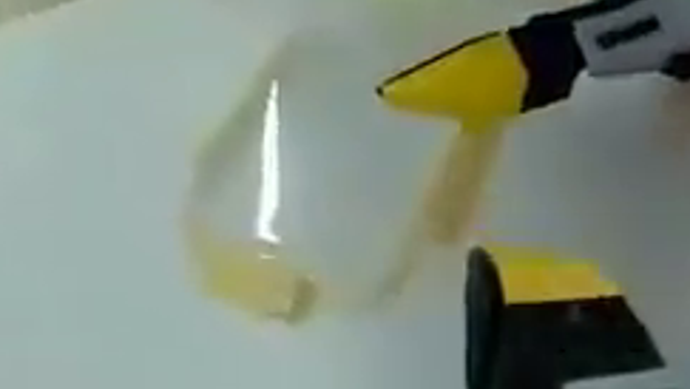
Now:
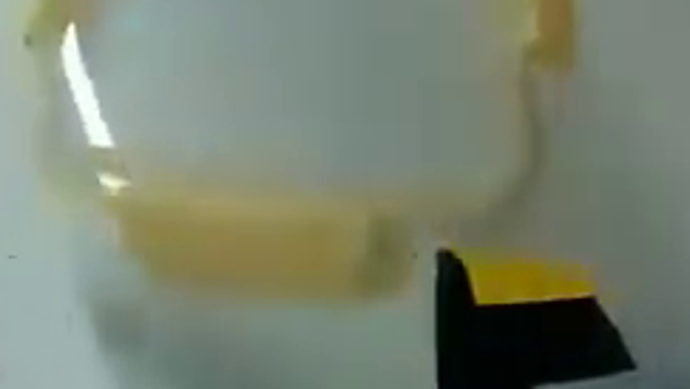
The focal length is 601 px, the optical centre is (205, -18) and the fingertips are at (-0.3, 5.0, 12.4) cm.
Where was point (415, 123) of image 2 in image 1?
[351, 240]
